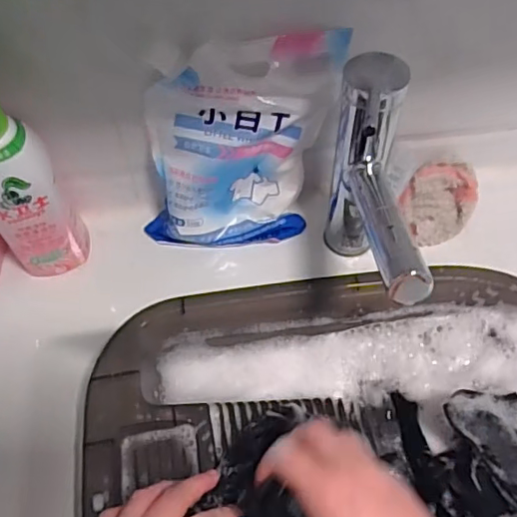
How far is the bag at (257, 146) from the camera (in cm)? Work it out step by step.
Edges: (244, 40), (244, 236)
Real size ≈ 17.2 cm
Apparent size = 236 − 40 = 196 px
Focal length ≈ 570 px
Distance from the camera = focal length × real size ÷ apparent size = 570 × 17.2 ÷ 196 = 50.0 cm
